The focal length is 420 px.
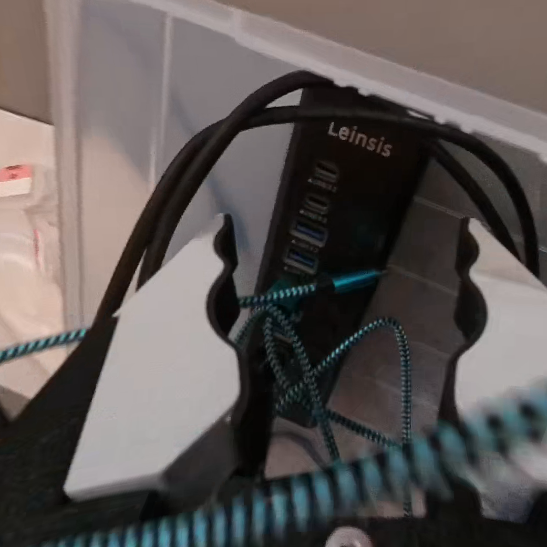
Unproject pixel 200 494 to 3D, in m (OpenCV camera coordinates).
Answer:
(-0.010, 0.035, 0.072)

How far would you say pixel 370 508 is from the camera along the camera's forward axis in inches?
8.79

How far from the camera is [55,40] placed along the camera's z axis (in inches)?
8.11

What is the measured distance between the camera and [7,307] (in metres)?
0.308

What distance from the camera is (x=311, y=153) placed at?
0.502ft

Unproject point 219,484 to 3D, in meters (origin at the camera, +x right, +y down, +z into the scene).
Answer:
(-0.008, 0.035, 0.074)

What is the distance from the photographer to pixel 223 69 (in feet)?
0.590

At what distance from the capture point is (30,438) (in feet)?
0.244

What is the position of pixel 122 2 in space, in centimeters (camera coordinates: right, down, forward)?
(-5.9, -11.3, 18.6)

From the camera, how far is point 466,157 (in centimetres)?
15.2

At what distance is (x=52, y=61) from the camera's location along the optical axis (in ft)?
0.697

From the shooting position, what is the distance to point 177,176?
12.7 centimetres
